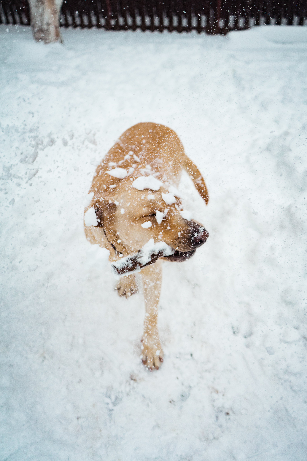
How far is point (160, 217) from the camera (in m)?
0.891
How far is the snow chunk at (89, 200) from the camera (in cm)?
101.8
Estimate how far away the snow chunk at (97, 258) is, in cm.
101.0
